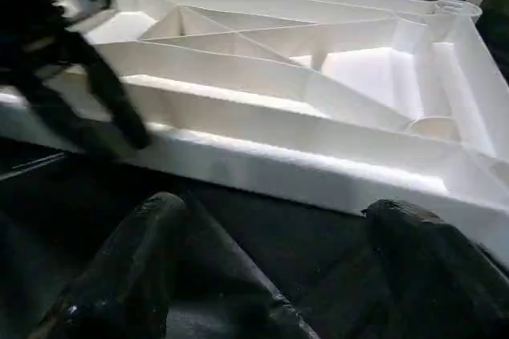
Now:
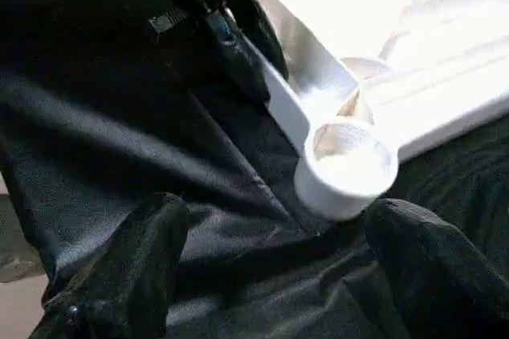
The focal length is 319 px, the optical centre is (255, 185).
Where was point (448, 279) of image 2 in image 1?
on the gripper
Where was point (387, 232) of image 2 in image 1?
on the gripper
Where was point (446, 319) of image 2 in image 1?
on the gripper
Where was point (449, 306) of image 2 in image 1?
on the gripper
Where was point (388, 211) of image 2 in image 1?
on the gripper
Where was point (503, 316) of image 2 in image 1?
on the gripper
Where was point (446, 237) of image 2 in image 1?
on the gripper
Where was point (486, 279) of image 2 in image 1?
on the gripper
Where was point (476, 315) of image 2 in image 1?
on the gripper
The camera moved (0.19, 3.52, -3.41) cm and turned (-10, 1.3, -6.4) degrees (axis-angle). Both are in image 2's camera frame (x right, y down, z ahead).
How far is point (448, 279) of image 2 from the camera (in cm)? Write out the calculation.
Match in image 1: it moves with the camera, so can't triangulate
Depth by eye: about 6.4 cm
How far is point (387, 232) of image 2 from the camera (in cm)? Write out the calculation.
Match in image 1: it moves with the camera, so can't triangulate
Depth by eye: about 8.7 cm
